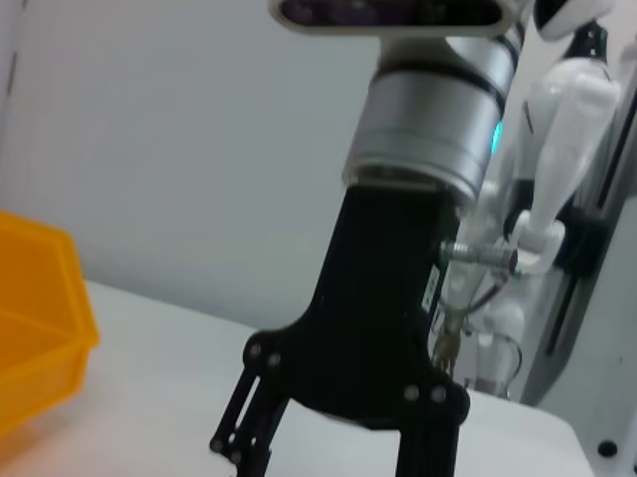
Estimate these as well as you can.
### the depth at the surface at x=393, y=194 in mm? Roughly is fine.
About 334 mm.

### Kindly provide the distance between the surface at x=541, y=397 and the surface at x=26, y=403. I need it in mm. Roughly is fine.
About 1865 mm.

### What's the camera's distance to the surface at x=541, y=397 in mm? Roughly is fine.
About 2178 mm.

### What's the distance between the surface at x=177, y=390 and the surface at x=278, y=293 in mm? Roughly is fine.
About 254 mm.

